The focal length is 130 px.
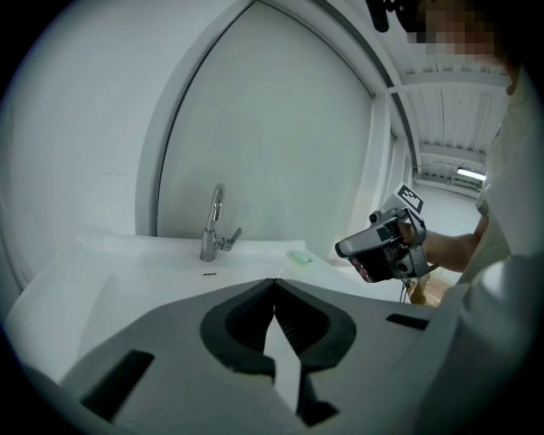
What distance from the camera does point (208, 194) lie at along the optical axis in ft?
1.738

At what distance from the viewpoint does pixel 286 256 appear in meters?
0.605

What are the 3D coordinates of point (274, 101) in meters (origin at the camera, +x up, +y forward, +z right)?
(0.616, 0.545, 0.010)

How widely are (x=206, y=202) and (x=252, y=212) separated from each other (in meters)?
0.236

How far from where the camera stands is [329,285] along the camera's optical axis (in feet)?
1.427

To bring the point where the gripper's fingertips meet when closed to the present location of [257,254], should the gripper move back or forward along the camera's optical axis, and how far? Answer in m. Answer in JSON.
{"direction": "forward", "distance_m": 0.432}

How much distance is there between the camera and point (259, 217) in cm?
68.6

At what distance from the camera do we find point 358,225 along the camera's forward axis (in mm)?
1138

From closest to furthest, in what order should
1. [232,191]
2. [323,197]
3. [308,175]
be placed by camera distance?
1. [232,191]
2. [308,175]
3. [323,197]

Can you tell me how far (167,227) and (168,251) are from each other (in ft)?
0.596

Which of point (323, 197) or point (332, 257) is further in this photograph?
point (332, 257)

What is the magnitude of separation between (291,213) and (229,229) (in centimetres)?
38.0

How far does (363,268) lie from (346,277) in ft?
1.246

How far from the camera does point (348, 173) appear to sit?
3.247 feet

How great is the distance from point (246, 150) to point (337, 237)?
1.074m

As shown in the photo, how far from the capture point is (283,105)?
1.878ft

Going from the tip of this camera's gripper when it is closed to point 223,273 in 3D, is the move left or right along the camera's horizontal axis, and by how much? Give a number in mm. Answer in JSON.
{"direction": "left", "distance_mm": 173}

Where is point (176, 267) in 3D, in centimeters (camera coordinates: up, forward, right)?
(-15.1, 31.5, -28.9)

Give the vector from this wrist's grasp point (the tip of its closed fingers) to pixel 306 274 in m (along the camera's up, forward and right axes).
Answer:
(-0.183, 0.376, 0.127)

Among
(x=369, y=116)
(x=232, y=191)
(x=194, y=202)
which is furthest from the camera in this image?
(x=369, y=116)

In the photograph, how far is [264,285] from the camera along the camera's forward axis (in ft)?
0.302

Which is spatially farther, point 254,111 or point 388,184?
point 388,184

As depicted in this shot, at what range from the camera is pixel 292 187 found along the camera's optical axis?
73.9cm

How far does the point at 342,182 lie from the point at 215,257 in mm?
1054

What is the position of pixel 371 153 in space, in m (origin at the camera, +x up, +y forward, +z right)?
(0.649, 1.035, 1.005)

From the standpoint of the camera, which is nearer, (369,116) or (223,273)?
(223,273)

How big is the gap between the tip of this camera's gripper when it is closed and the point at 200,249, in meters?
0.412
